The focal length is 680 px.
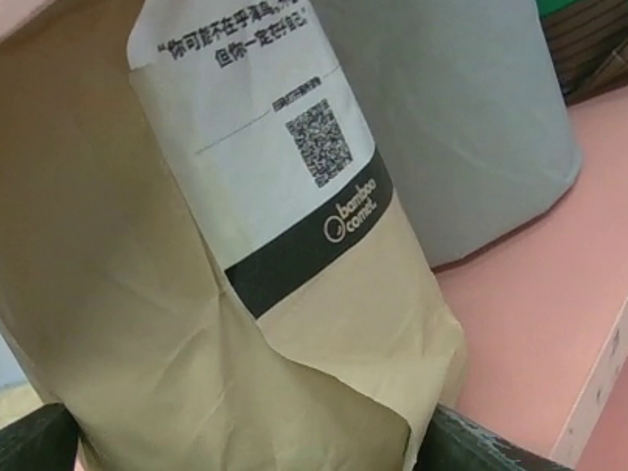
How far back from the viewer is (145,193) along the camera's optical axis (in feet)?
0.342

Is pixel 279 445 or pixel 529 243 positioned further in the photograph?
pixel 529 243

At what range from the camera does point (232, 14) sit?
0.103 metres

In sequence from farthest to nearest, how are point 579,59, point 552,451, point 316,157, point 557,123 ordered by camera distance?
point 579,59 → point 557,123 → point 552,451 → point 316,157

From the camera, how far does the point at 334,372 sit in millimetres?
122

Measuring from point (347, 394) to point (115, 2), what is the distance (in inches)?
2.99

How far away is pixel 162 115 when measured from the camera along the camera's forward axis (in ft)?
0.326

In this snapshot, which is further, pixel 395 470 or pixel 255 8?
pixel 395 470

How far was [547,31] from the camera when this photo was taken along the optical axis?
256mm

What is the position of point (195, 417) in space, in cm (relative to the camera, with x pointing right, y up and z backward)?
(-2.1, -3.1, -11.4)

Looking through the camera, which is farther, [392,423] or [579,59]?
[579,59]

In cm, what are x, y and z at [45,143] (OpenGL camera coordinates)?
(-4.0, 1.4, -9.8)

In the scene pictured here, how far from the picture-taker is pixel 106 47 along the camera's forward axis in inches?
3.74

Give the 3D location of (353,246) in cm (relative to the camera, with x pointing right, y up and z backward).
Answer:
(0.7, -0.2, -12.4)

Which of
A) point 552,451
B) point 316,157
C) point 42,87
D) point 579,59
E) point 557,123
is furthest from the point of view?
point 579,59

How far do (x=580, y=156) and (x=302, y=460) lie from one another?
168mm

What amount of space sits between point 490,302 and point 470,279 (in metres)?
0.014

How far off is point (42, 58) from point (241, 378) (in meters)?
0.060

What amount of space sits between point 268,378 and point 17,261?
0.046 metres

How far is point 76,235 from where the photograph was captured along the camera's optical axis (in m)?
0.105

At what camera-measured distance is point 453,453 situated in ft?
0.395

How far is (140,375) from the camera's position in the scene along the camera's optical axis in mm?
114

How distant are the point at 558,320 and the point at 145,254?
13.7 cm
